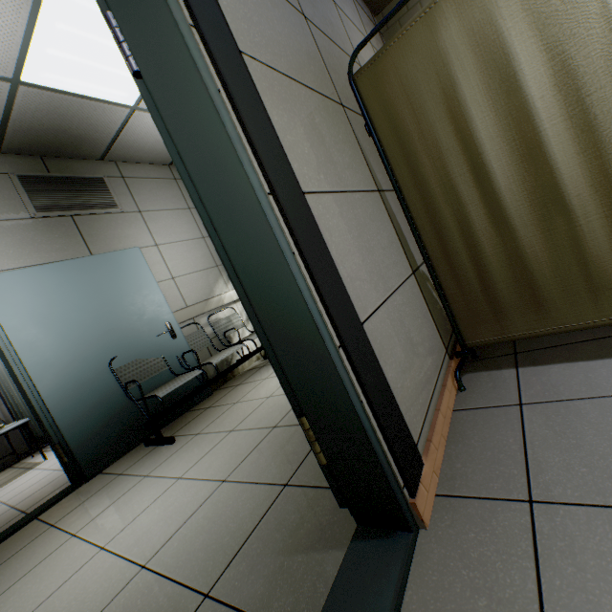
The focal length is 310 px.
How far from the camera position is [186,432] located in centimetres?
294

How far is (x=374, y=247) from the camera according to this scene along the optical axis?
138 centimetres

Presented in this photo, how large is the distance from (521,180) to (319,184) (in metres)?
0.87

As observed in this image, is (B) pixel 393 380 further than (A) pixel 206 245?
No

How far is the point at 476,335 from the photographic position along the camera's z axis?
5.32ft

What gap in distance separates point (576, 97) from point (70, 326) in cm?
392

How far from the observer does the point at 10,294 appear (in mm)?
2748

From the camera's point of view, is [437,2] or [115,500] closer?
[437,2]

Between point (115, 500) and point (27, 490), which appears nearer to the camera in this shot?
point (115, 500)

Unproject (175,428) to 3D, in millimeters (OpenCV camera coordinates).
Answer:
(-1380, 1299, 3234)

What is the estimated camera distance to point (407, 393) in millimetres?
1188

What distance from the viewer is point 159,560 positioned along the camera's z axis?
136 cm

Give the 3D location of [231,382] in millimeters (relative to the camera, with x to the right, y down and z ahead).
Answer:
(-1001, 1040, 4133)

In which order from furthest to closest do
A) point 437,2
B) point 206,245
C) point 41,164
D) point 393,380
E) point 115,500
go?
point 206,245 → point 41,164 → point 115,500 → point 437,2 → point 393,380

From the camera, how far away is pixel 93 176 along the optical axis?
3742 mm

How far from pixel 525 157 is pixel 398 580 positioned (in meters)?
1.56

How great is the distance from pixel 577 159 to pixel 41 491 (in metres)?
4.98

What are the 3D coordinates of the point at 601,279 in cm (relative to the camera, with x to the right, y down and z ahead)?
(120, -11, 124)

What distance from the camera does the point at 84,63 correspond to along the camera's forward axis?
8.50ft

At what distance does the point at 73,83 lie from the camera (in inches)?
107

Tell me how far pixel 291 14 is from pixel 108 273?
3027mm

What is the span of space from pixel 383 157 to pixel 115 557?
2442 mm

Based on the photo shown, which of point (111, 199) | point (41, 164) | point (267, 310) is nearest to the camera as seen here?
point (267, 310)
